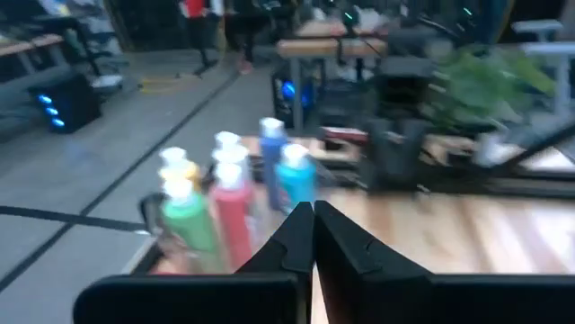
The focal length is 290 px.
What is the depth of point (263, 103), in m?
3.356
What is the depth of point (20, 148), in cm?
300.8
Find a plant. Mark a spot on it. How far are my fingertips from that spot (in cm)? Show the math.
Where the fingertips would meet: pixel (316, 216), depth: about 11.0 cm
Plant: pixel (478, 94), depth: about 50.4 cm
Forward = object depth - fingertip depth = 50.4 - 11.0 = 39.4 cm
Right of the fingertips: about 32.0 cm
Down from the fingertips: about -14.4 cm
Straight-line distance = sqrt(forward^2 + right^2 + down^2) = sqrt(39.4^2 + 32.0^2 + (-14.4)^2) = 52.8 cm
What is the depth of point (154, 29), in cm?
465.5
